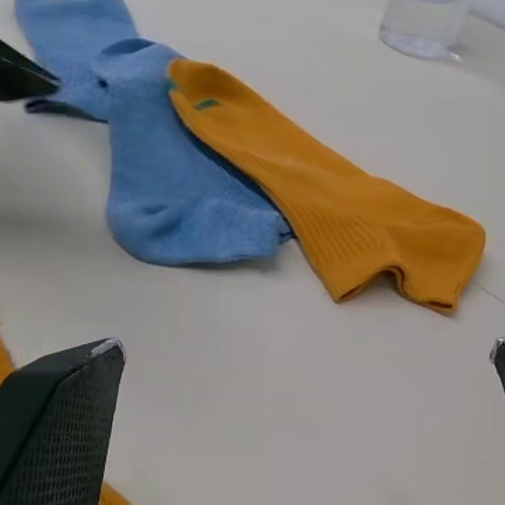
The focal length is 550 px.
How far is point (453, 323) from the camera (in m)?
0.236
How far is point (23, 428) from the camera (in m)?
0.064
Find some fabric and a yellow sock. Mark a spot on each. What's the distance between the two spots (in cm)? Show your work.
Fabric: pixel (181, 206), depth ~ 25.0 cm
Yellow sock: pixel (361, 227), depth ~ 25.3 cm
Offset across the image ~ 8.4 cm
Depth offset = 25.3 - 25.0 = 0.3 cm
Distance = sqrt(offset across the image**2 + depth offset**2) = sqrt(8.4**2 + 0.3**2) = 8.4 cm
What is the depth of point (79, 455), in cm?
7.8
